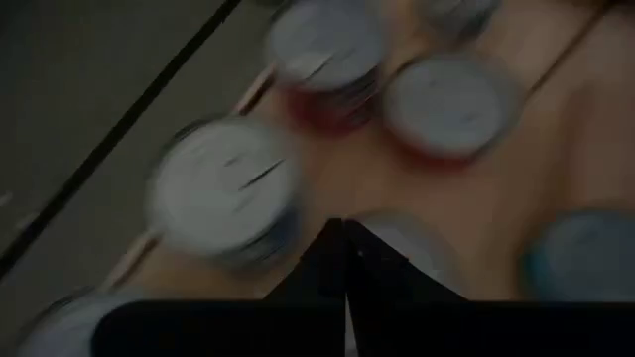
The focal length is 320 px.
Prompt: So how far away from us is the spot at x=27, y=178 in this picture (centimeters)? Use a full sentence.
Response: In this image, the depth of the spot at x=27, y=178 is roughly 130.4cm.

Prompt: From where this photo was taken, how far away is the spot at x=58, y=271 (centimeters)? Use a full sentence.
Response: Looking through the camera, the spot at x=58, y=271 is about 112.7cm away.

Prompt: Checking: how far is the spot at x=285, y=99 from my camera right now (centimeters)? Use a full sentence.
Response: The spot at x=285, y=99 appears at a camera distance of 25.8cm.

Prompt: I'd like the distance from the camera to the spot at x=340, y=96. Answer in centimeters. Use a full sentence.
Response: From the viewpoint of this photo, the spot at x=340, y=96 is 21.5cm away.

